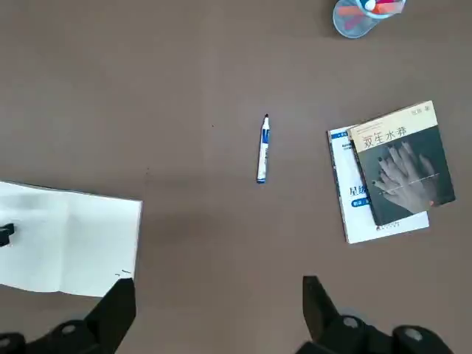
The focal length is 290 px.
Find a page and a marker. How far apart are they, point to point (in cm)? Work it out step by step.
Page: at (100, 247), depth ≈ 57.5 cm
Marker: at (266, 129), depth ≈ 56.4 cm
Difference across the image ≈ 41.0 cm
Depth difference = 57.5 - 56.4 = 1.1 cm
Total distance = √(difference across the image² + depth difference²) = √(41.0² + 1.1²) = 41.0 cm
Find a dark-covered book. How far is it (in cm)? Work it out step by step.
Location: (399, 145)
Opposite edges: (389, 114), (418, 211)
Span in the image = √((418 - 389)² + (211 - 114)²) = 101 px
Physical span ≈ 20.6 cm
Distance from the camera = focal length × physical span / span in the image = 290 × 20.6 / 101 = 59.1 cm
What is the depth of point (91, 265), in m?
0.578
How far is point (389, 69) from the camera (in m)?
0.569
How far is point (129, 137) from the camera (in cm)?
56.6
